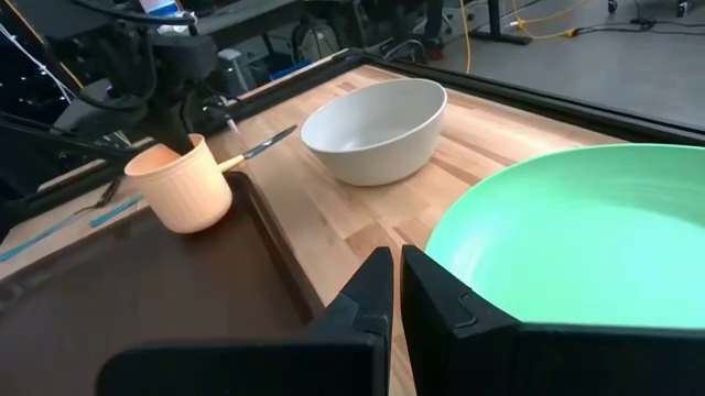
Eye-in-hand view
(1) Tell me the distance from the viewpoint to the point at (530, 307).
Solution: 9.4 in
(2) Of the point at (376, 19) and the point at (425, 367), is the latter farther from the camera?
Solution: no
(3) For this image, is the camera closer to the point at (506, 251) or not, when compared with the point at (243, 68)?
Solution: yes
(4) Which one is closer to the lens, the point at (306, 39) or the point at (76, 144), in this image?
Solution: the point at (76, 144)
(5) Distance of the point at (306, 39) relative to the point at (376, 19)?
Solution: 27.6 in
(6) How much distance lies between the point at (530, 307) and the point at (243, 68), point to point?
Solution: 147.0 in
